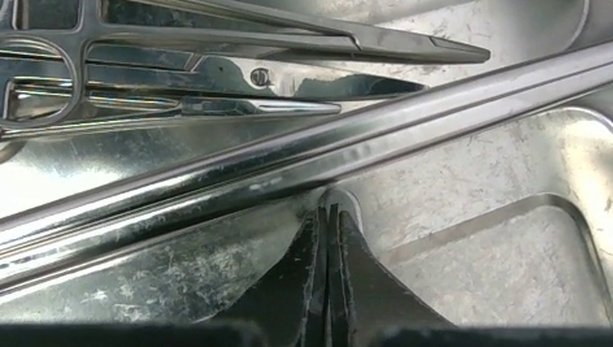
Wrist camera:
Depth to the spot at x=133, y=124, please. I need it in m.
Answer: 0.149 meters
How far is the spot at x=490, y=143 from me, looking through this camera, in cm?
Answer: 17.1 centimeters
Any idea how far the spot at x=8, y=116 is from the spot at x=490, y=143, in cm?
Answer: 13.3 centimeters
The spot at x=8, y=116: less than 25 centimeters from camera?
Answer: yes
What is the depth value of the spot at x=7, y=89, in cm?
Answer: 13.9 centimeters
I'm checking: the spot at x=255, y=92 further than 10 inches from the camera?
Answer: no
